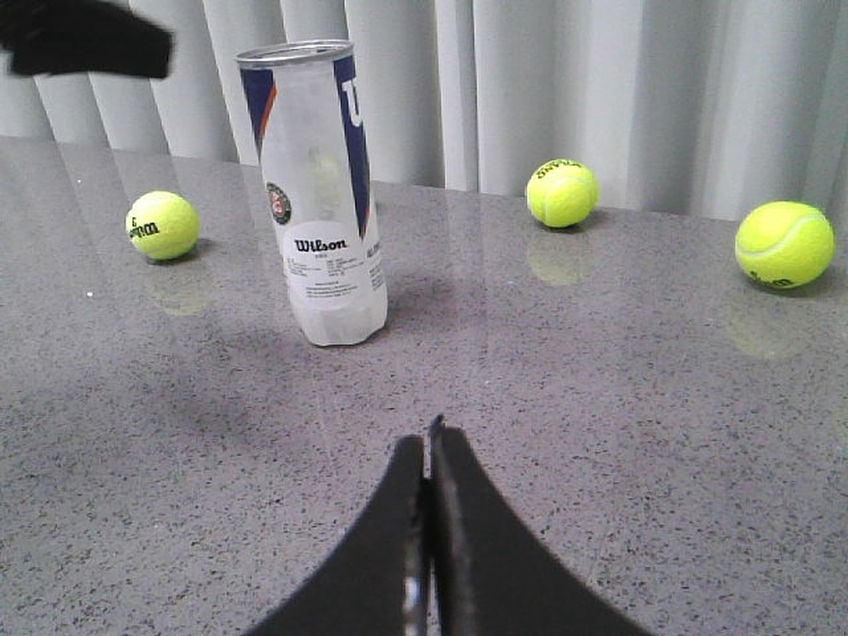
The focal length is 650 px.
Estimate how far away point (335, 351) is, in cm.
48.7
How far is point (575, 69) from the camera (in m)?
0.656
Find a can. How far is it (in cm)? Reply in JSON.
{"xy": [298, 85], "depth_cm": 38.0}
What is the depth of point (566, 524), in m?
0.330
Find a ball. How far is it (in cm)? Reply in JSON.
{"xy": [785, 239], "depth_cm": 48.3}
